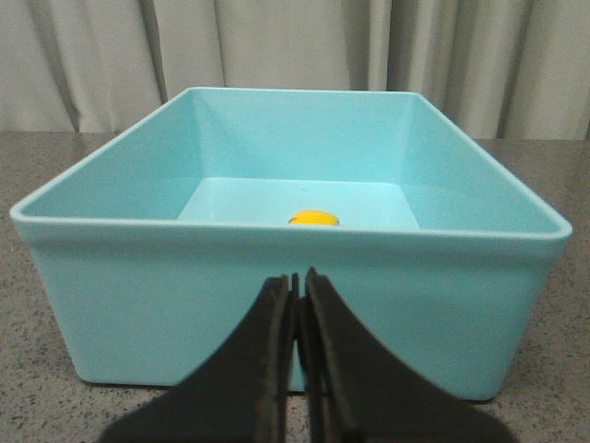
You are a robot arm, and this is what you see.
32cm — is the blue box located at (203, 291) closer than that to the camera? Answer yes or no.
yes
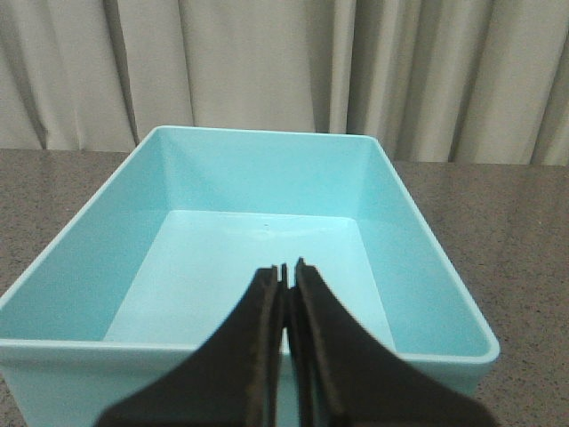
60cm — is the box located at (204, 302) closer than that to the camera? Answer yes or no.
yes
